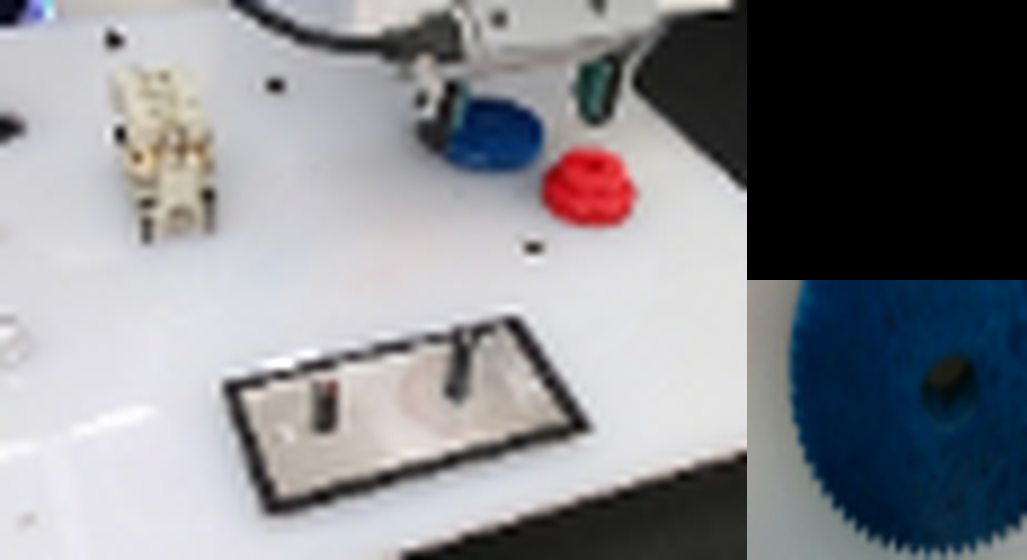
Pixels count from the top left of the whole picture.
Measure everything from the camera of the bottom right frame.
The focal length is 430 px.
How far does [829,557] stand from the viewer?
239 mm

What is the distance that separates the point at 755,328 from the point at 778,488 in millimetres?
86

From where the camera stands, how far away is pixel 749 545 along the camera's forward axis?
0.772 ft

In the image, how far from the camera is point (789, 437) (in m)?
0.221

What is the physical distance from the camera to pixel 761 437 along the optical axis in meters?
0.222

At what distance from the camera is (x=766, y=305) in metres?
0.202

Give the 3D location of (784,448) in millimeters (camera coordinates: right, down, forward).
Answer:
(-54, 15, 222)

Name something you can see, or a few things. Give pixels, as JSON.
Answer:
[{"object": "blue gear", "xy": [944, 385]}]

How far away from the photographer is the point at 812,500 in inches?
9.08

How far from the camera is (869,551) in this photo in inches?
9.30

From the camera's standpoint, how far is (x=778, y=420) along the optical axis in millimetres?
219

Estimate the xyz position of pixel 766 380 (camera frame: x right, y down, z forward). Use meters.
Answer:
(-0.060, -0.020, 0.212)

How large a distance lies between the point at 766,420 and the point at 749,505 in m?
0.052
